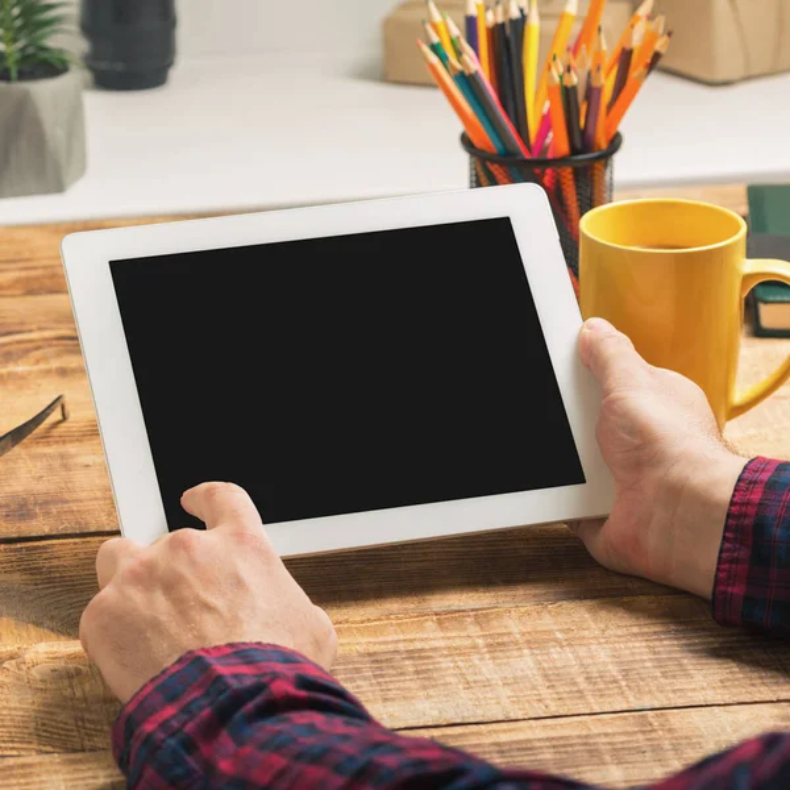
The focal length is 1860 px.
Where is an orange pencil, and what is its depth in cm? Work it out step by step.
Position in the image: (562, 153)
Endpoints: (551, 69), (577, 238)
Apparent span = √((577 - 551)² + (238 - 69)²) = 171 px
True span ≈ 9.9 cm
Depth = focal length · true span / apparent span = 1860 · 9.9 / 171 = 107.7 cm
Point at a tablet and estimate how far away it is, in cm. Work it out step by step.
Position in the image: (342, 366)
Endpoints: (82, 346), (595, 386)
Apparent span = √((595 - 82)² + (386 - 346)²) = 515 px
True span ≈ 25.2 cm
Depth = focal length · true span / apparent span = 1860 · 25.2 / 515 = 91.0 cm
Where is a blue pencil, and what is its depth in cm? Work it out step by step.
Position in the image: (475, 105)
Endpoints: (450, 58), (503, 153)
Apparent span = √((503 - 450)² + (153 - 58)²) = 109 px
True span ≈ 6.2 cm
Depth = focal length · true span / apparent span = 1860 · 6.2 / 109 = 105.8 cm
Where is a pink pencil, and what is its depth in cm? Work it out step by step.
Position in the image: (494, 96)
Endpoints: (462, 40), (529, 158)
Apparent span = √((529 - 462)² + (158 - 40)²) = 136 px
True span ≈ 7.7 cm
Depth = focal length · true span / apparent span = 1860 · 7.7 / 136 = 105.3 cm
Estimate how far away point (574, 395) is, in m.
0.916
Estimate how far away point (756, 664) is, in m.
0.841
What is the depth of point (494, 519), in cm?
89.5
